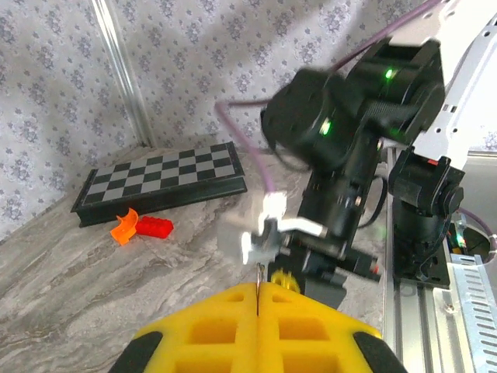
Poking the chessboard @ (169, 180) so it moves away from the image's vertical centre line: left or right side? right
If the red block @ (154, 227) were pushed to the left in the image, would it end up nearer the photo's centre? no
